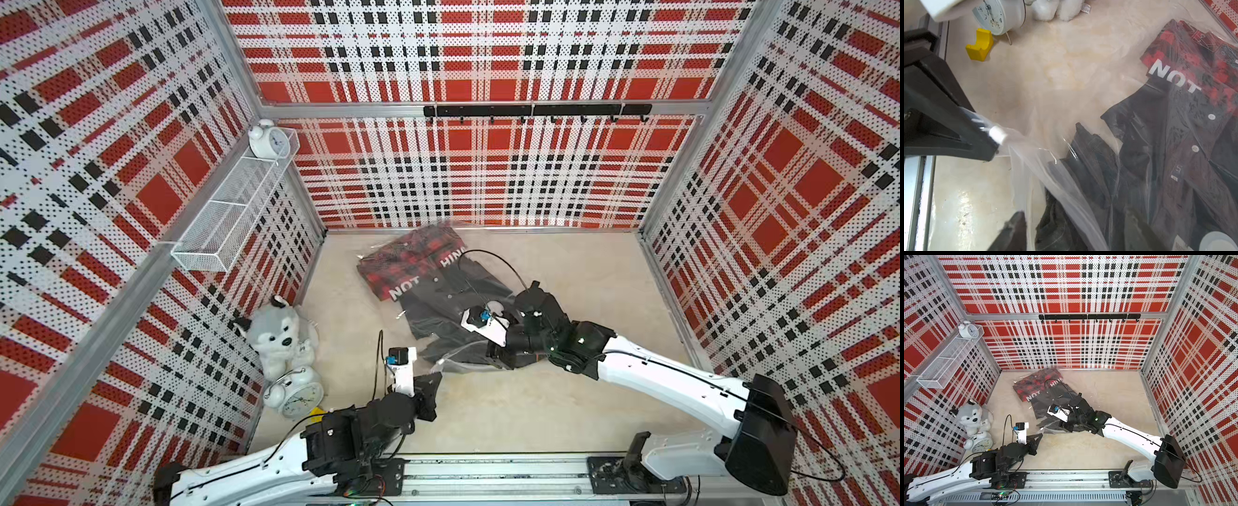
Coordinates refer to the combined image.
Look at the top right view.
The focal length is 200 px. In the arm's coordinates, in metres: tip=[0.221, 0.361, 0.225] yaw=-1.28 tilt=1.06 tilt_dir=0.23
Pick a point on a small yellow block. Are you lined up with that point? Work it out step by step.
Small yellow block: pixel (979, 44)
Spot straight below the gripper: (1054, 247)
Gap right in the picture ≈ -0.185 m
Gap up in the picture ≈ 0.339 m
Picture right, in the arm's axes = (cos(yaw), sin(yaw)) = (cos(-1.28), sin(-1.28)) = (0.287, -0.958)
Picture up, in the arm's axes = (-sin(yaw), cos(yaw)) = (0.958, 0.287)
Move = gap right * picture right + gap up * picture up = -0.185 * (0.287, -0.958) + 0.339 * (0.958, 0.287) = (0.272, 0.275) m
Goal = tip + move = (0.221, 0.361) + (0.272, 0.275) = (0.493, 0.636) m
Distance to move = sqrt(0.272^2 + 0.275^2) = 0.387 m
Lined up (within 0.02 m)? 0.387 >= 0.02, so no
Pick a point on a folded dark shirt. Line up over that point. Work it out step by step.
Folded dark shirt: pixel (1186, 169)
Spot straight below the gripper: (1054, 247)
Gap right in the picture ≈ 0.196 m
Gap up in the picture ≈ 0.097 m
Picture right, in the arm's axes = (cos(yaw), sin(yaw)) = (cos(-1.28), sin(-1.28)) = (0.287, -0.958)
Picture up, in the arm's axes = (-sin(yaw), cos(yaw)) = (0.958, 0.287)
Move = gap right * picture right + gap up * picture up = 0.196 * (0.287, -0.958) + 0.097 * (0.958, 0.287) = (0.149, -0.160) m
Goal = tip + move = (0.221, 0.361) + (0.149, -0.160) = (0.370, 0.201) m
Distance to move = sqrt(0.149^2 + (-0.160)^2) = 0.219 m
Lined up before moving (within 0.02 m)? 0.219 >= 0.02, so no
